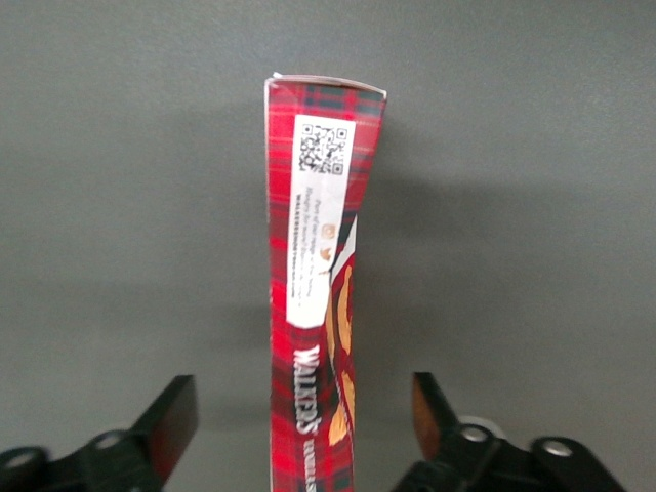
Which gripper-frame move puts the fingers right at the box at (315, 288)?
a) right: 6 millimetres, up: 42 millimetres, back: 15 millimetres b) right: 6 millimetres, down: 42 millimetres, back: 15 millimetres
=> a) right: 6 millimetres, up: 42 millimetres, back: 15 millimetres
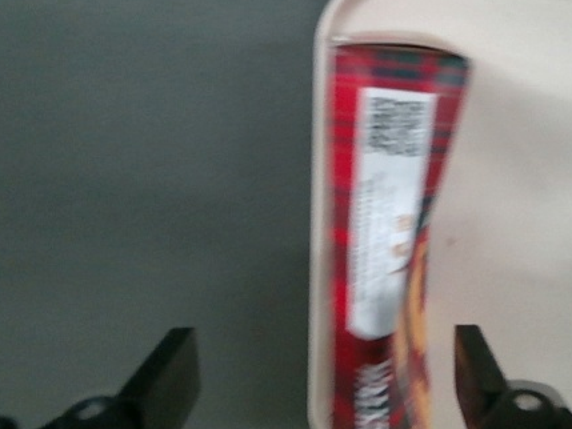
Which gripper-frame move puts the fingers right at the red cookie box at (390, 271)?
a) left: 21 millimetres, up: 26 millimetres, back: 11 millimetres b) left: 21 millimetres, down: 26 millimetres, back: 11 millimetres c) right: 21 millimetres, up: 26 millimetres, back: 11 millimetres d) right: 21 millimetres, down: 26 millimetres, back: 11 millimetres
=> c) right: 21 millimetres, up: 26 millimetres, back: 11 millimetres
